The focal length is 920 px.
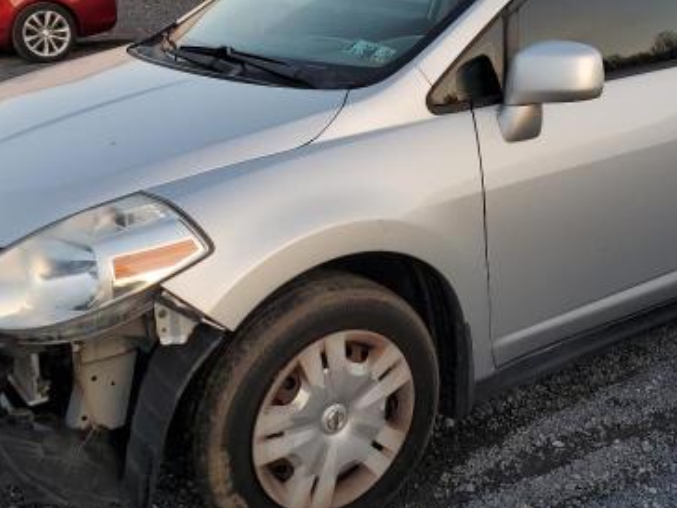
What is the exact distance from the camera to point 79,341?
222 centimetres

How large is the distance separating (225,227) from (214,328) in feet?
0.80

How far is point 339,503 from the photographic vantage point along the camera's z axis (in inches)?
103

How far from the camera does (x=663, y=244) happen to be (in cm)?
313

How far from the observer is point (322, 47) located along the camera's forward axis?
117 inches

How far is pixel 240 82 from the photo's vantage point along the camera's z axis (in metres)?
2.83

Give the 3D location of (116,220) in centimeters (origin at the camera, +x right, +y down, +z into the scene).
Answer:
(-53, -8, 226)

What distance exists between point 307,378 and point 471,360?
1.89 feet

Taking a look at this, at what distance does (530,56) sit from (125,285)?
126 centimetres

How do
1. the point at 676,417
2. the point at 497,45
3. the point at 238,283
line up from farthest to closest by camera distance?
the point at 676,417
the point at 497,45
the point at 238,283

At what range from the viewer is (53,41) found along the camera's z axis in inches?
460

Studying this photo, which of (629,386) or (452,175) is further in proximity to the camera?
(629,386)

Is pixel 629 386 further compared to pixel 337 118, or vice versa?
pixel 629 386

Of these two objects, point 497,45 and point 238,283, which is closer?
point 238,283

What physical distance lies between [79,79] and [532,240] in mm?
1676

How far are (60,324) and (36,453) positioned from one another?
1.22 ft

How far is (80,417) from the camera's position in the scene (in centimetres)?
239

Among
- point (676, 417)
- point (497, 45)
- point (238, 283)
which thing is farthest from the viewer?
point (676, 417)

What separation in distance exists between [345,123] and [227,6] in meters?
1.38

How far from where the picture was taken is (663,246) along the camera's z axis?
3.13m

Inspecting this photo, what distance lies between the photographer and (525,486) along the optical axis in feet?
9.31

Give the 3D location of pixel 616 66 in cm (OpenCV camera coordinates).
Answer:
(92, -62, 294)

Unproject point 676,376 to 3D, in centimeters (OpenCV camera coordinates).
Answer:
(128, 47, 346)
